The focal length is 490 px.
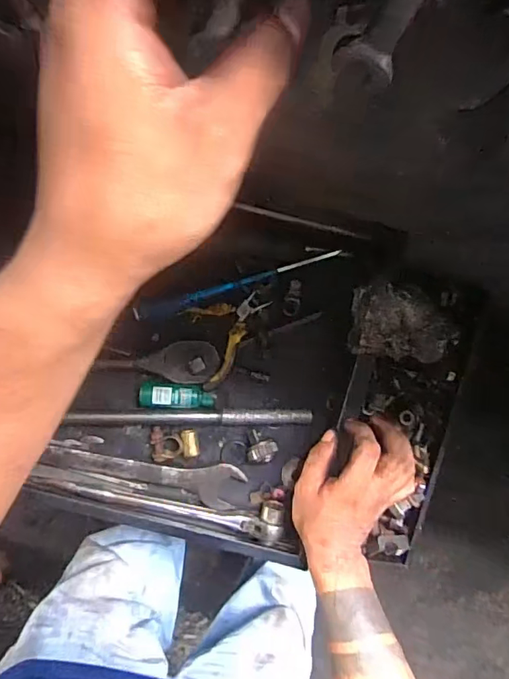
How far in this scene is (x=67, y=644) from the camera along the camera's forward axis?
0.598 meters

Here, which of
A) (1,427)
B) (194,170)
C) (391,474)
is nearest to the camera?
(194,170)

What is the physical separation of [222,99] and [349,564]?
0.418 meters

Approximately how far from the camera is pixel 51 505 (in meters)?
1.125

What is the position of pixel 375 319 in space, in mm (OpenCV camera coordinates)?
(106, -18, 433)

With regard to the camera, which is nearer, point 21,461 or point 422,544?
point 21,461

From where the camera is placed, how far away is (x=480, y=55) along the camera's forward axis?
406 mm

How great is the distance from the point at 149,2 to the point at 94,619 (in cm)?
72.5

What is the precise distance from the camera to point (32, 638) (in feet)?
1.985

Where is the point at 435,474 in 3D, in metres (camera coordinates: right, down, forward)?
(0.187, 0.140, 0.514)

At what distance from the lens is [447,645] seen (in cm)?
124.6

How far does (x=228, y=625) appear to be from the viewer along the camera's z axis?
2.657 feet

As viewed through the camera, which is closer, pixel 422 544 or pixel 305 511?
pixel 305 511

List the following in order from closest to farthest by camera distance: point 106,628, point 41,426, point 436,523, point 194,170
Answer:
1. point 194,170
2. point 41,426
3. point 106,628
4. point 436,523

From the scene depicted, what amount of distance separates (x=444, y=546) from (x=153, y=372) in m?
1.066

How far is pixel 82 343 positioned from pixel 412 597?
1324mm

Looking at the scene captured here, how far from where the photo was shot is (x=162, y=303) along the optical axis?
0.492 meters

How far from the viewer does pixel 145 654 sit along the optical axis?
2.260ft

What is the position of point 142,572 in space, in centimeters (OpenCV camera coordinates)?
(-19.9, 41.4, 87.7)

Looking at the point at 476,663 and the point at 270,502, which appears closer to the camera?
the point at 270,502

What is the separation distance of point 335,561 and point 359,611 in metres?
0.043

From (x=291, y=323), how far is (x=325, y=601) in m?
0.258

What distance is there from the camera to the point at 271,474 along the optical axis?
521 mm
